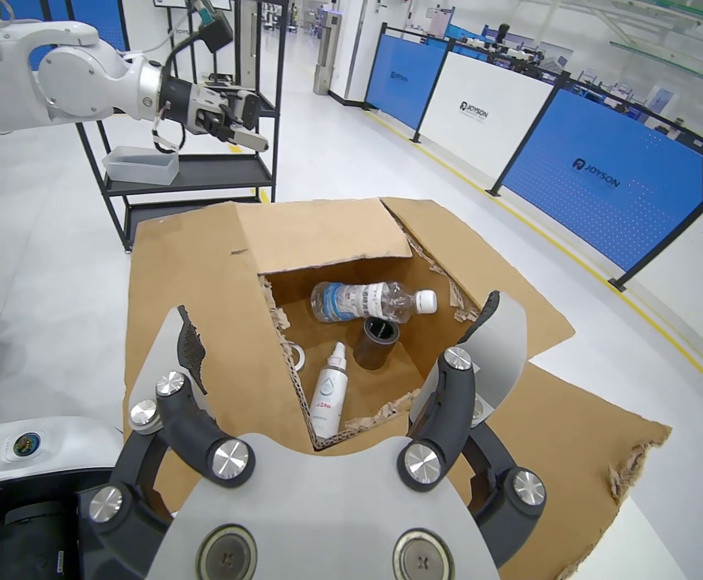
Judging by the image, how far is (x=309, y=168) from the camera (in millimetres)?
2303

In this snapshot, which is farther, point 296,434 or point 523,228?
point 523,228

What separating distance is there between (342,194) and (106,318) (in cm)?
167.1

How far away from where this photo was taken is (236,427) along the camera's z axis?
18.6 cm

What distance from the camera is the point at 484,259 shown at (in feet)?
1.216

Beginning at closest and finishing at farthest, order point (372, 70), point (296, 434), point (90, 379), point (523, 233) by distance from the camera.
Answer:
point (296, 434) → point (90, 379) → point (523, 233) → point (372, 70)

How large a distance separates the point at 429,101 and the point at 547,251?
7.676 ft

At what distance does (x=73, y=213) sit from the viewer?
140.9cm

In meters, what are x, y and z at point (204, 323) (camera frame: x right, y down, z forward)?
(-0.112, 0.035, 0.235)

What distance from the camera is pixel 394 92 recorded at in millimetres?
3572

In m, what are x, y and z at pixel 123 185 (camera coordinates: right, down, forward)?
(-0.903, -0.428, 1.141)

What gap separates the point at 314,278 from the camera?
0.444 metres

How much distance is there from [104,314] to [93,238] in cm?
51.8

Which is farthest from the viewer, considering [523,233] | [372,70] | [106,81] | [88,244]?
[372,70]

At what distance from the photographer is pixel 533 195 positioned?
249.2 cm

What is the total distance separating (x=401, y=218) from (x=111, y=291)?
1300mm

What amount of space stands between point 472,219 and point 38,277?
2.819 meters

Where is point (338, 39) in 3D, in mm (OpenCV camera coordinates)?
(104, -3536, 3657)

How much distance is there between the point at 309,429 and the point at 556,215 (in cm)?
315.4

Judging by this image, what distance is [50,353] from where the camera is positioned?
3.041 ft

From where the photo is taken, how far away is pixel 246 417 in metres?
0.190

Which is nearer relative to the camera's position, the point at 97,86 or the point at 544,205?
the point at 97,86

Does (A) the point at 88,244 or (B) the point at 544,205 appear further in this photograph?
(B) the point at 544,205
